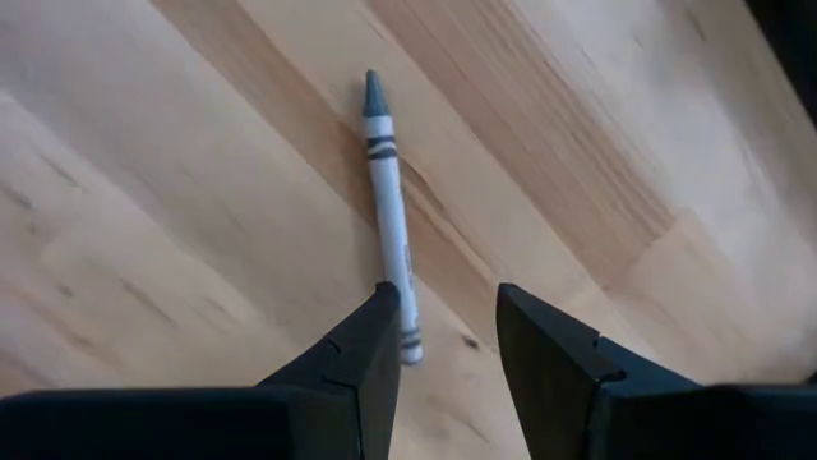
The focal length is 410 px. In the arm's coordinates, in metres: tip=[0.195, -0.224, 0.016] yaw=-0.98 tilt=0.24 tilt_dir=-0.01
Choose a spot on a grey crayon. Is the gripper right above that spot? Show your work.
Grey crayon: pixel (388, 211)
Going straight down, the gripper lands at: (436, 272)
Error right in the picture ≈ -0.017 m
Error up in the picture ≈ 0.022 m
Picture right, in the arm's axes = (cos(yaw), sin(yaw)) = (cos(-0.98), sin(-0.98)) = (0.557, -0.830)
Picture up, in the arm's axes = (-sin(yaw), cos(yaw)) = (0.830, 0.557)
Move = error right × picture right + error up × picture up = -0.017 × (0.557, -0.830) + 0.022 × (0.830, 0.557) = (0.009, 0.026) m
New position = tip + move = (0.195, -0.224) + (0.009, 0.026) = (0.204, -0.198) m
Length of the move = √(0.009² + 0.026²) = 0.028 m
Lined up (within 0.02 m)? 0.028 ≥ 0.02, so no
